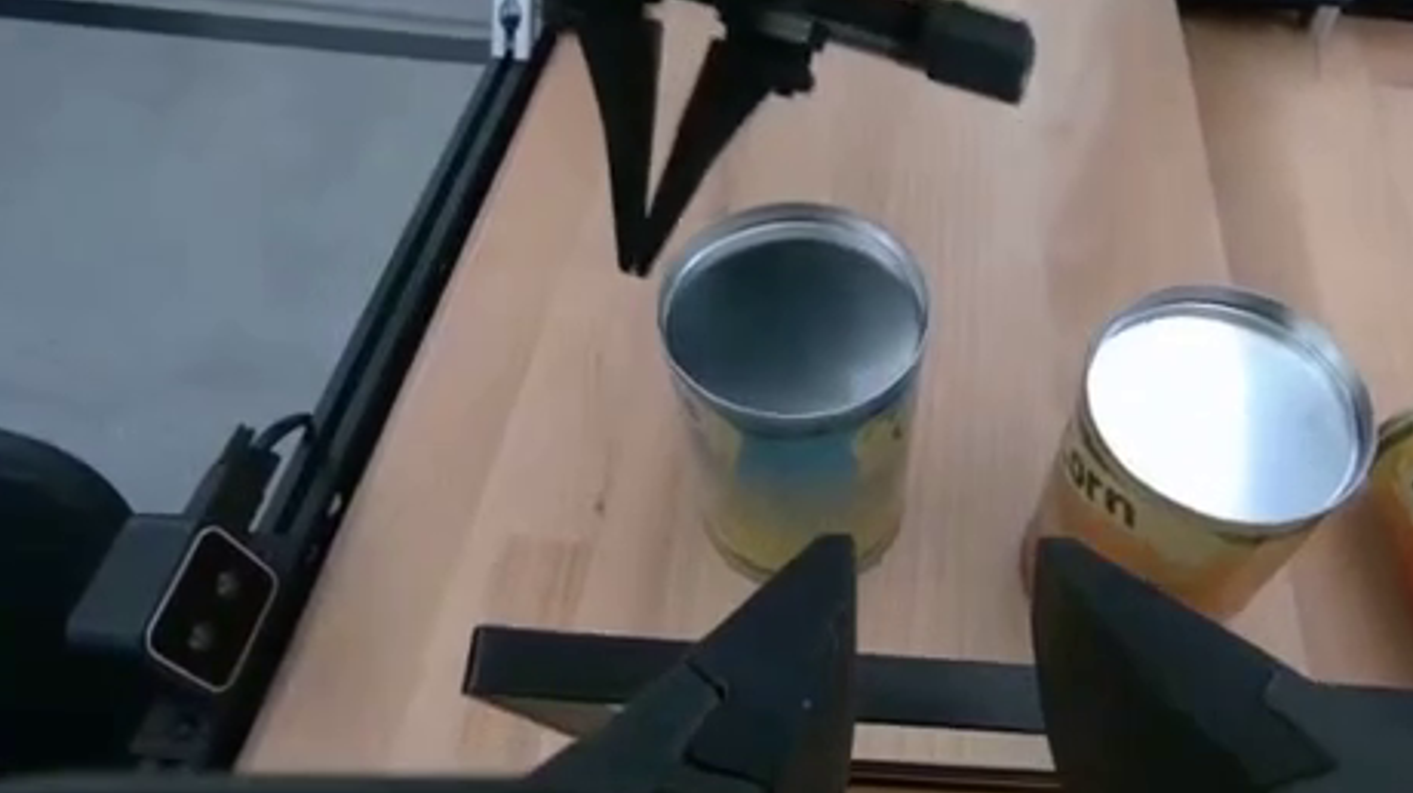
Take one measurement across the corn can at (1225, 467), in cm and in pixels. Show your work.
Actual size ≈ 6.1 cm
Opposite edges: (1073, 415), (1337, 506)
Apparent size = √((1337 − 1073)² + (506 − 415)²) = 279 px
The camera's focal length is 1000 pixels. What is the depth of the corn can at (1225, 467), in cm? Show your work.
Distance from the camera = focal length × actual size ÷ apparent size = 1000 × 6.1 ÷ 279 = 21.9 cm
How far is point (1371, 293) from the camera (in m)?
0.436
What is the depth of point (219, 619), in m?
0.309
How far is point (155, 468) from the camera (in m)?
1.340
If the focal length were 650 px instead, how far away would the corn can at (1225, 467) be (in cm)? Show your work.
Distance from the camera = focal length × actual size ÷ apparent size = 650 × 6.1 ÷ 279 = 14.2 cm
